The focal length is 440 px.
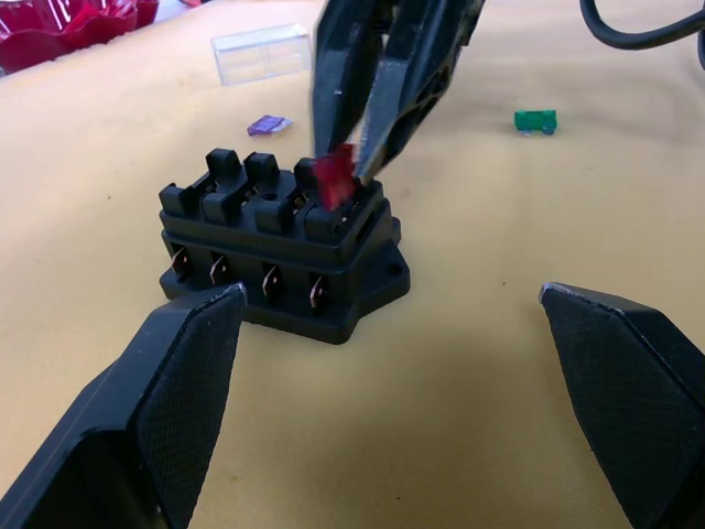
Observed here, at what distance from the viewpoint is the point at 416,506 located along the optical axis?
0.283ft

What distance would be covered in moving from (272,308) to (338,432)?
0.041 m

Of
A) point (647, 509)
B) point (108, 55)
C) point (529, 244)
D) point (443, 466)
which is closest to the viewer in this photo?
point (647, 509)

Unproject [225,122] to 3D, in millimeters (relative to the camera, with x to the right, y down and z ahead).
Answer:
(-71, -76, 249)

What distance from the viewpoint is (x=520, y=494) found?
84 mm

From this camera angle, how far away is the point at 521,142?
0.638ft

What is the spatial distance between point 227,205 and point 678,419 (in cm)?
11.0

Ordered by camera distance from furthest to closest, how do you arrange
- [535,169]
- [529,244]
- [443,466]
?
[535,169] > [529,244] > [443,466]

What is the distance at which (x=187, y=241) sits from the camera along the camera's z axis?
0.429 ft

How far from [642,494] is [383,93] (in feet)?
0.329

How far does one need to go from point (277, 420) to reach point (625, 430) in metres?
0.072

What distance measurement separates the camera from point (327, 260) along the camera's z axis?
116mm

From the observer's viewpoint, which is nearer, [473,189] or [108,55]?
[473,189]

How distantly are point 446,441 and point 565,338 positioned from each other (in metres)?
0.034

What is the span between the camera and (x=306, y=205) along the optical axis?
124mm

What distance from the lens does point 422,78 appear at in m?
0.111

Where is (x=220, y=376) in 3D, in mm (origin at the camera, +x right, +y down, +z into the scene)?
(-26, 24, 87)

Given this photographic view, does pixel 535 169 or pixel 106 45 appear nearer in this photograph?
pixel 535 169

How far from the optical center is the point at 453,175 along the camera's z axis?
0.179m

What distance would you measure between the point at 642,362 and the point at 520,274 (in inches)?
2.59

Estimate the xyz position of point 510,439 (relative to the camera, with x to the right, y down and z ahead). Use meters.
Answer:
(0.035, 0.040, 0.093)

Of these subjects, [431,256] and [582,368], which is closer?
[582,368]

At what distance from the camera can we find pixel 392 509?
0.284ft
